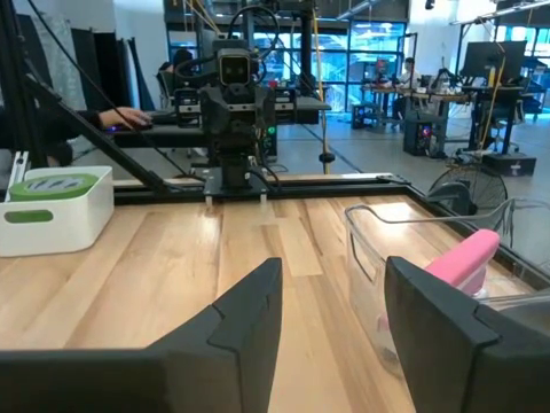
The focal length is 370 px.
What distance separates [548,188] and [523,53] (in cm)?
178.1

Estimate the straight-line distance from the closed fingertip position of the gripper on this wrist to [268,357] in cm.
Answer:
3.6

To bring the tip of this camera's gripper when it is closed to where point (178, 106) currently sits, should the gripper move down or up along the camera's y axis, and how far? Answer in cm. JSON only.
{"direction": "up", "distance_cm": 16.9}

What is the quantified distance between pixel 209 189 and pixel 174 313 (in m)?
0.376

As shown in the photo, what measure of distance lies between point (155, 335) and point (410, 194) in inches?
23.25

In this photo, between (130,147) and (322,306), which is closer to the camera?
(322,306)

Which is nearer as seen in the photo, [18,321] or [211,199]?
[18,321]

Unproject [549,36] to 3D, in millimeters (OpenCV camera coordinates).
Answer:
(3878, -2407, 4940)

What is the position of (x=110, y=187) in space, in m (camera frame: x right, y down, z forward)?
(-0.288, -0.033, 0.675)

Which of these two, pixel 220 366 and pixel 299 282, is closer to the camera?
pixel 220 366

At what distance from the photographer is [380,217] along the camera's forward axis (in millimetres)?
663

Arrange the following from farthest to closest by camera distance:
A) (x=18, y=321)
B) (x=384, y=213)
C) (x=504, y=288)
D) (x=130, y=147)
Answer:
(x=130, y=147) → (x=384, y=213) → (x=504, y=288) → (x=18, y=321)

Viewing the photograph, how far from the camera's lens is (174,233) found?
24.09 inches

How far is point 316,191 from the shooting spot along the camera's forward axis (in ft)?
2.563

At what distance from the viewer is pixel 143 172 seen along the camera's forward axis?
0.735 meters

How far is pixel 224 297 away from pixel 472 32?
21.285ft

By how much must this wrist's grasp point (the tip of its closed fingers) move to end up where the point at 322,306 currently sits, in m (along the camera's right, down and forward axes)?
(0.036, 0.094, 0.308)

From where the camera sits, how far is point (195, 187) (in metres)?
0.804

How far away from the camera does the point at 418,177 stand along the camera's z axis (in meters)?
4.120

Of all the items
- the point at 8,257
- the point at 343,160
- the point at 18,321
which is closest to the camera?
the point at 18,321

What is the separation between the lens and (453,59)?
5392 mm

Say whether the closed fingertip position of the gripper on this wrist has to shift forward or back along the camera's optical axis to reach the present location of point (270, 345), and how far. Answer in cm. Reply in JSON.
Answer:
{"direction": "back", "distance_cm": 2.4}

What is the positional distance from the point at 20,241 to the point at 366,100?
5.834 m

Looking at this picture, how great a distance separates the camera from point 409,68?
546.2 centimetres

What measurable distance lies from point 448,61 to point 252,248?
19.574 feet

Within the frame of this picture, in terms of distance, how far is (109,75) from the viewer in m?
4.784

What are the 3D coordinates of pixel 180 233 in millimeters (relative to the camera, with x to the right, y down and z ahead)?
(-151, 44, 612)
